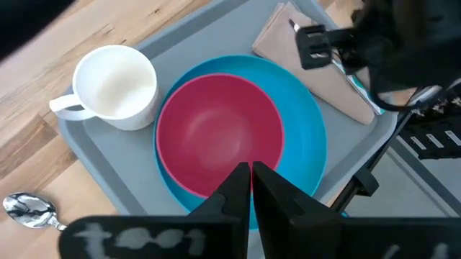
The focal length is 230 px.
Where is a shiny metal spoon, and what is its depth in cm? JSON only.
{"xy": [29, 208], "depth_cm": 29.0}
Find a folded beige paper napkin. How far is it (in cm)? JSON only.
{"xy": [315, 81], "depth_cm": 39.8}
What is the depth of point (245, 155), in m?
0.327
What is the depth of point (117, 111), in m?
0.318
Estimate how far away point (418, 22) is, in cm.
16.1
